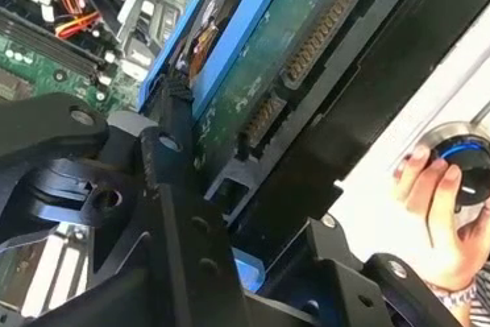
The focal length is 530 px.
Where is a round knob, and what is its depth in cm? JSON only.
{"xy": [459, 143], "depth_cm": 46.8}
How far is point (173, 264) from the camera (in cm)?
7.8
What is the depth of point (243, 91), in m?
0.127
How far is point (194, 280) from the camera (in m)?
0.076
